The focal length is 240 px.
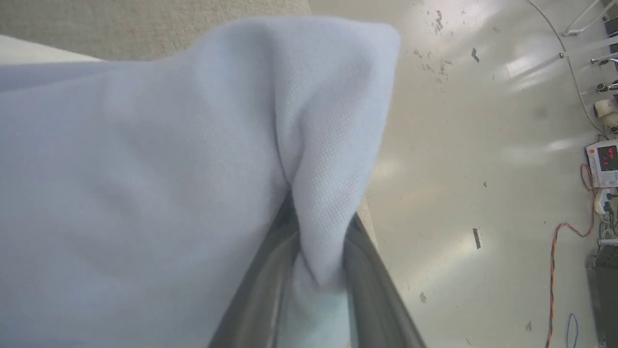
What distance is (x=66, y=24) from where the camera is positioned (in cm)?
11.4

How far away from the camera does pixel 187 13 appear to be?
0.145 metres

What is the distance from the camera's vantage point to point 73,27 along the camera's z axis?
0.379ft

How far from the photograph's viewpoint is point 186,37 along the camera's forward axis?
0.470ft

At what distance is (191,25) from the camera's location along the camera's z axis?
0.146 meters

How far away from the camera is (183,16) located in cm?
14.4
